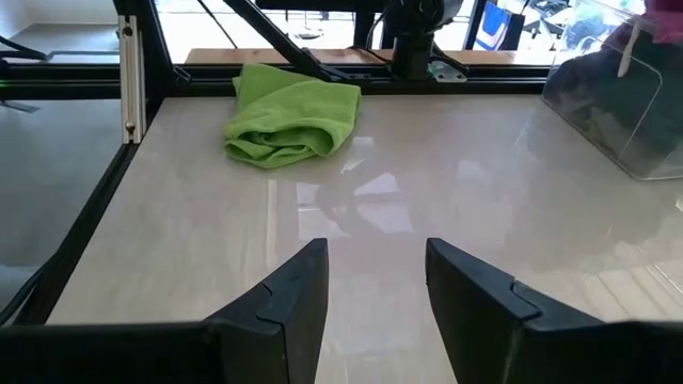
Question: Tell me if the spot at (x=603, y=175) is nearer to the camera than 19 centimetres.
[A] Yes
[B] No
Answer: B

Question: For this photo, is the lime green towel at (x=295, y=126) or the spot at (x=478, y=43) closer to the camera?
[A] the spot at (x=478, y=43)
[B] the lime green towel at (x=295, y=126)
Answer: B

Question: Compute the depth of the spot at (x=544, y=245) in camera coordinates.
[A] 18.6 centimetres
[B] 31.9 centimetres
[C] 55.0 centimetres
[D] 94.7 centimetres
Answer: B

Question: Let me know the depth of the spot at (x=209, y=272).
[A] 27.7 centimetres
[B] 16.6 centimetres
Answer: A

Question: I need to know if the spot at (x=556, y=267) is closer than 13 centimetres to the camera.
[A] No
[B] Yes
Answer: A

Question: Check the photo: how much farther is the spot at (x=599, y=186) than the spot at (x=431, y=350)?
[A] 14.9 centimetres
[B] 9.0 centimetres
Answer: A

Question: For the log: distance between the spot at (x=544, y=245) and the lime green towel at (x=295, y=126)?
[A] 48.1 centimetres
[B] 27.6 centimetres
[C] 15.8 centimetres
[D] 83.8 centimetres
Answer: B

